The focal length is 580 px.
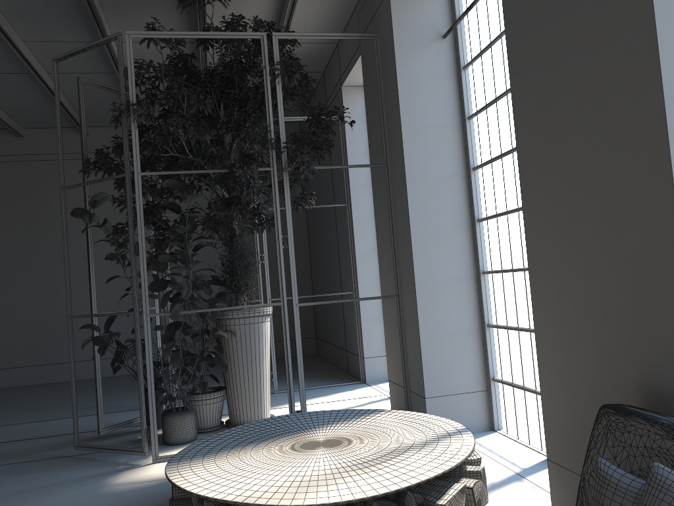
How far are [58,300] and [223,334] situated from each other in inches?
236

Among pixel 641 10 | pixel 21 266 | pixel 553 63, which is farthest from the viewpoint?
pixel 21 266

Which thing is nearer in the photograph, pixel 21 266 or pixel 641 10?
pixel 641 10

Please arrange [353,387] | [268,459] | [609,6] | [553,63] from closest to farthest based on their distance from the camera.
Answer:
1. [609,6]
2. [553,63]
3. [268,459]
4. [353,387]

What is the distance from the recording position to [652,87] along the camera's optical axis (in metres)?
2.05

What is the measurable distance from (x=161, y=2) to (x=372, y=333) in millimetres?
4441

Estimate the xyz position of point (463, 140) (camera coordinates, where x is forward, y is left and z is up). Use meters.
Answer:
(4.79, -1.04, 0.92)

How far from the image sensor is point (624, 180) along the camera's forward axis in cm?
221

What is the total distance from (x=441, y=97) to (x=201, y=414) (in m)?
3.49

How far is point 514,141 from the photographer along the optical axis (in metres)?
4.09

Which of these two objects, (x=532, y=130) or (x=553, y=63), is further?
(x=532, y=130)

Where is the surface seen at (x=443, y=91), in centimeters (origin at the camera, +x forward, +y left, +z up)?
(479, -88, 132)

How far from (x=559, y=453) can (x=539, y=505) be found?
0.51 metres

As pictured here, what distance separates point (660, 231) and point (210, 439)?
109 inches

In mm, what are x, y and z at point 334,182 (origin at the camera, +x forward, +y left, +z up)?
(8284, 42, 995)

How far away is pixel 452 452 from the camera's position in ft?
9.57

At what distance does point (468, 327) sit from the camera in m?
4.69

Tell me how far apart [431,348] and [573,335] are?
2.07 metres

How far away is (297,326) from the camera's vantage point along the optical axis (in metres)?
4.78

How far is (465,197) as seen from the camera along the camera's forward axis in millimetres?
4757

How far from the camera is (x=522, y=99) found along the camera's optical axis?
2881mm

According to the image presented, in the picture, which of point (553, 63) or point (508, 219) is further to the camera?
point (508, 219)

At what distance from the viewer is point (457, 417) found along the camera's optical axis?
461 cm
